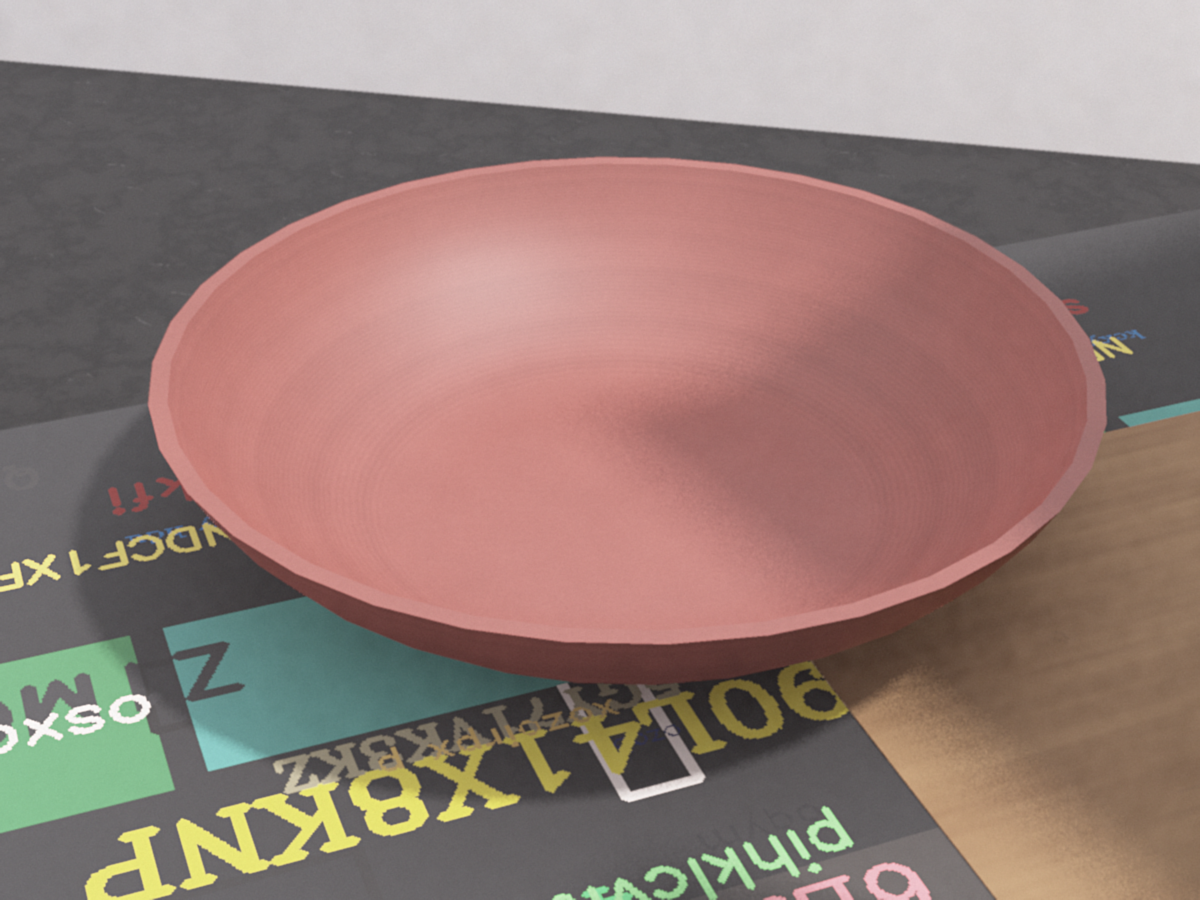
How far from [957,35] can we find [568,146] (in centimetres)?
53.8

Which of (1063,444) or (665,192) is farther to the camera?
(665,192)

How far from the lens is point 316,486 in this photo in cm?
33.1

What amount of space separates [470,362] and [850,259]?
0.077 meters

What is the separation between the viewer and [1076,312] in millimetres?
407

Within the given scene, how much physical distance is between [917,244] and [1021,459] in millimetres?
62

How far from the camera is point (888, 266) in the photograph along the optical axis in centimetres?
36.9

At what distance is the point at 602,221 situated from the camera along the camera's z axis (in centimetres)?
38.7

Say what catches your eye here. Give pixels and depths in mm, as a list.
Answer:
- bowl [627,415]: 362 mm

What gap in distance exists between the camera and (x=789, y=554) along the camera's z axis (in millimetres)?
325

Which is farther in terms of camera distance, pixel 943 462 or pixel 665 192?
pixel 665 192

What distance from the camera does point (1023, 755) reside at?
288mm

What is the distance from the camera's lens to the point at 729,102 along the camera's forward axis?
2.644 meters

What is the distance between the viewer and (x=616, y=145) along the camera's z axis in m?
2.594

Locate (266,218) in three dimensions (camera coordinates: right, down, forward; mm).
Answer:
(-419, -291, 2399)

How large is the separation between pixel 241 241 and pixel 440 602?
6.866 feet

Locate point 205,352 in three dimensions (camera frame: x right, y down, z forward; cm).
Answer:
(-6.9, -1.7, 33.2)
